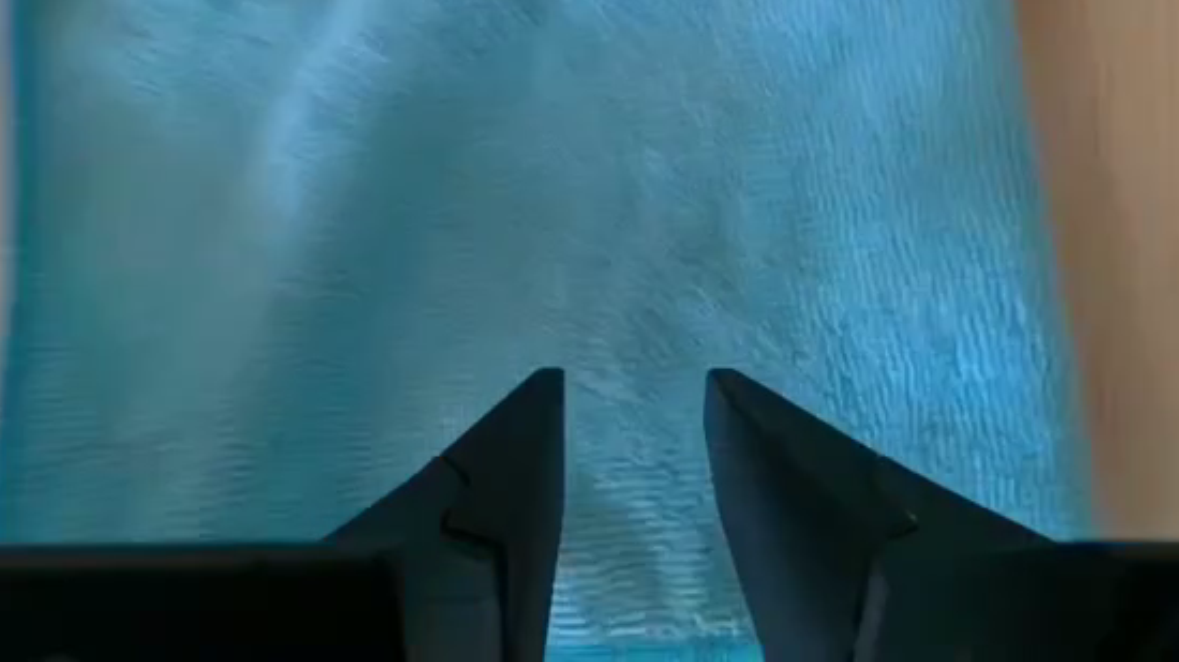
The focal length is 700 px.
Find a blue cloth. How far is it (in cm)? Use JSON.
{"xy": [532, 170], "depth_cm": 13.5}
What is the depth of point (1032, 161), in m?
0.12
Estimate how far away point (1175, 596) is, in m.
0.04
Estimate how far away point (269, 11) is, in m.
0.14
